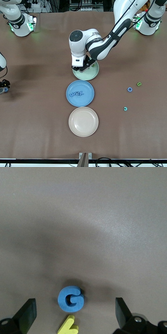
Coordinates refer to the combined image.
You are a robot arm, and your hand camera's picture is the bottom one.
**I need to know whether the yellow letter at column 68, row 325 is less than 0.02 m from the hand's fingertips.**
No

